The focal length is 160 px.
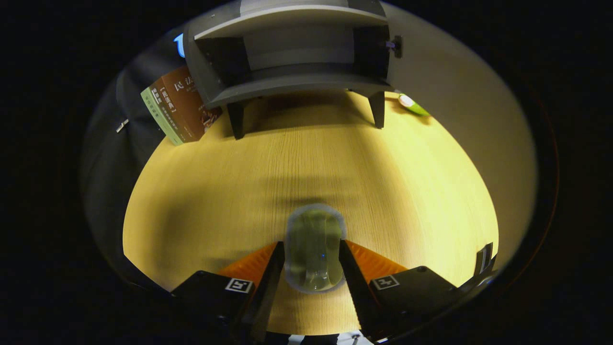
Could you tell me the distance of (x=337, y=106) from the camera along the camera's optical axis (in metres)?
0.38

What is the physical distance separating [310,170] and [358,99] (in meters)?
0.33

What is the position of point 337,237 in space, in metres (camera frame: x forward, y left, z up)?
(0.172, -0.032, -0.080)

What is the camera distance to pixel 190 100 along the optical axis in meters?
0.28

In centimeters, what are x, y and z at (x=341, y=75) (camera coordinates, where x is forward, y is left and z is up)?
(24.6, -6.1, 23.8)

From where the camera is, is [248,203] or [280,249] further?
[248,203]

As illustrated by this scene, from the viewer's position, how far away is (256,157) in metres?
0.29

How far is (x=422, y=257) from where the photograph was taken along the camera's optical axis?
15.8cm

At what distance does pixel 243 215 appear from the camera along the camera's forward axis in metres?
0.22

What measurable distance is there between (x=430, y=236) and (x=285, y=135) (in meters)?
0.35

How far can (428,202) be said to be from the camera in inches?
8.19

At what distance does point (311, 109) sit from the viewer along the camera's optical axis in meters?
0.38

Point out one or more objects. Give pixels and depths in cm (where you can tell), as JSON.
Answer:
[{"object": "wooden table", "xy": [215, 191], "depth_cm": 24.7}, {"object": "small grey cabinet", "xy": [292, 52]}, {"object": "clear glass cup", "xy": [313, 249]}, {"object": "small handle", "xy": [395, 46]}]

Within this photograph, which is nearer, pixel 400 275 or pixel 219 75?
pixel 400 275

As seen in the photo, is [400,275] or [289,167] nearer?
[400,275]

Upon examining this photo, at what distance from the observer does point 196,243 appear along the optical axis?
0.19 m

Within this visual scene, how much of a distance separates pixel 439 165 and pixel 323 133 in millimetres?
268

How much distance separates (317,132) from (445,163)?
301 millimetres
